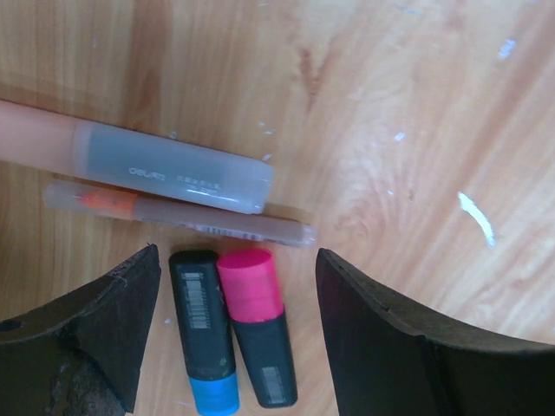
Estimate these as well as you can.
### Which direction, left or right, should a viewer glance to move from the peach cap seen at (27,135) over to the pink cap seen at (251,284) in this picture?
Right.

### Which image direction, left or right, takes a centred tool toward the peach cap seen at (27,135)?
Left.

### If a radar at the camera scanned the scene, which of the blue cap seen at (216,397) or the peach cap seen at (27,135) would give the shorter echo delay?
The peach cap.

